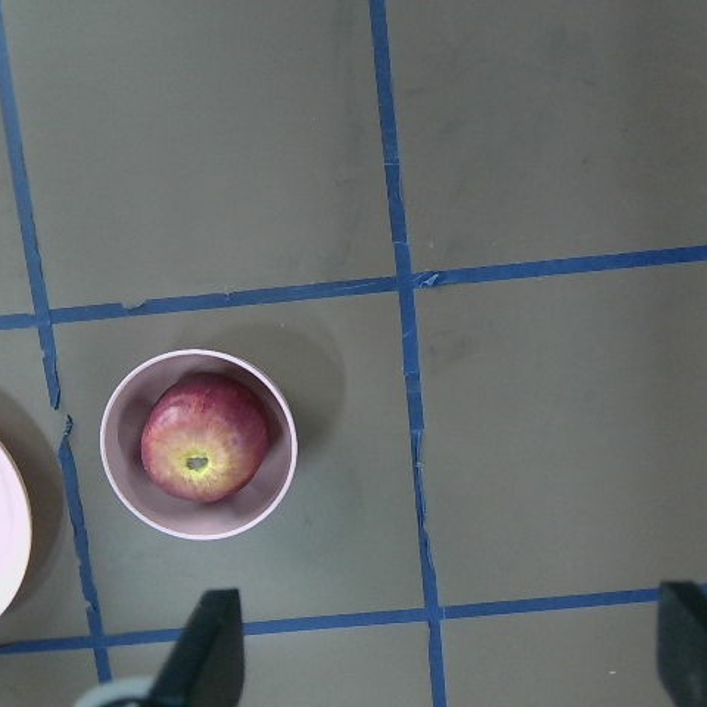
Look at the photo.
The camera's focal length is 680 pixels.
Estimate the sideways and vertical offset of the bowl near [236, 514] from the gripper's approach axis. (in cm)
Left 12 cm and down 7 cm
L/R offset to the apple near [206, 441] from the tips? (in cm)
Left 12 cm
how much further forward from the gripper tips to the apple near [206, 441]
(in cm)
About 24 cm
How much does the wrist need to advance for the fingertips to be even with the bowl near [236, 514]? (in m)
About 0.27 m
